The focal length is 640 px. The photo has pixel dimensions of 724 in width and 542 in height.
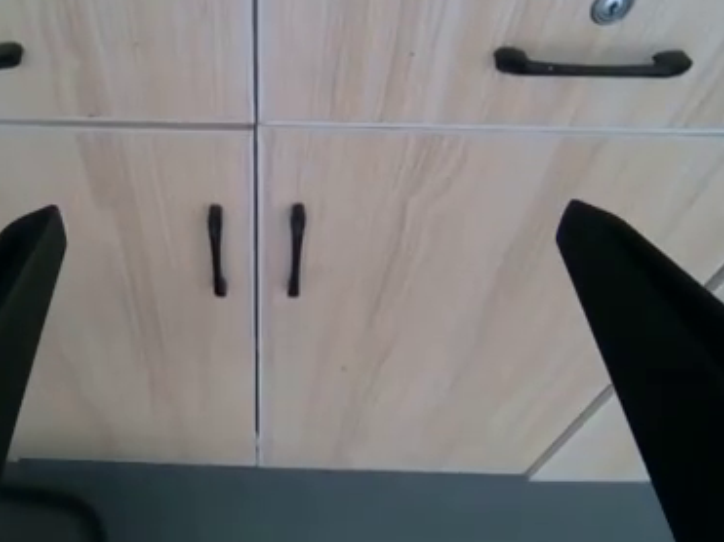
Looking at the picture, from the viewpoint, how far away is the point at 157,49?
429mm

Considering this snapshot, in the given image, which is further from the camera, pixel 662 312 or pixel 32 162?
pixel 32 162

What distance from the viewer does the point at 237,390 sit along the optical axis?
0.95 metres

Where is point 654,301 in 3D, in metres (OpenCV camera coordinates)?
(0.044, 0.004, 0.104)

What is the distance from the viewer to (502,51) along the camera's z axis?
466 mm

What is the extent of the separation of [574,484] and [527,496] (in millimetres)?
85

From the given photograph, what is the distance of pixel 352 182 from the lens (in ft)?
1.90

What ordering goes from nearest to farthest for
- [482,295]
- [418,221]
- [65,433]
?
[418,221] → [482,295] → [65,433]

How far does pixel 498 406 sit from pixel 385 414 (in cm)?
17.3

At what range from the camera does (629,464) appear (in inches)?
43.68

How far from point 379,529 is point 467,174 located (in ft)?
2.35

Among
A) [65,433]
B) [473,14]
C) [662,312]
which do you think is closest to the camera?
[662,312]

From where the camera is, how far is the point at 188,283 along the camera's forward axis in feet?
2.30

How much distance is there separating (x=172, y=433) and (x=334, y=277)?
55.5cm

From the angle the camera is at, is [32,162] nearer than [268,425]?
Yes

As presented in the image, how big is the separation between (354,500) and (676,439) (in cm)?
106.7

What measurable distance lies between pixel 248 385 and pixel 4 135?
1.785ft

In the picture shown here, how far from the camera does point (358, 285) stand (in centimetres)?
73.0

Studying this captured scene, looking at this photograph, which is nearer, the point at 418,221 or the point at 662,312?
the point at 662,312

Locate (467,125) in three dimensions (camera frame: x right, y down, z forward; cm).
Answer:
(8.4, -11.8, 53.4)

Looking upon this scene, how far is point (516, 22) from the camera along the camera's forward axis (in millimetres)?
451

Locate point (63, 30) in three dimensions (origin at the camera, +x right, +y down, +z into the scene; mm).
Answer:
(-201, -163, 406)

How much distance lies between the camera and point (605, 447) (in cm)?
103.5
